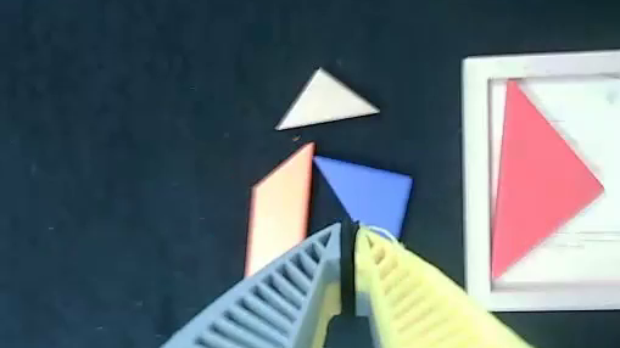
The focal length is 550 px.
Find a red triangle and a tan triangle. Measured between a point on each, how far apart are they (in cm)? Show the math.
Red triangle: at (545, 183), depth ≈ 25.4 cm
Tan triangle: at (325, 99), depth ≈ 25.5 cm
Offset in the image plane ≈ 10.8 cm
Depth offset = 25.5 − 25.4 = 0.1 cm
Distance = √(offset in the image plane² + depth offset²) = √(10.8² + 0.1²) = 10.8 cm
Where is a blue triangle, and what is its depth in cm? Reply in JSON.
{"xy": [372, 195], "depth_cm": 25.7}
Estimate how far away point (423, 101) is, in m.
0.260
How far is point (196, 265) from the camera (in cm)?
27.5
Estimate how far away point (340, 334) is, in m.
0.275
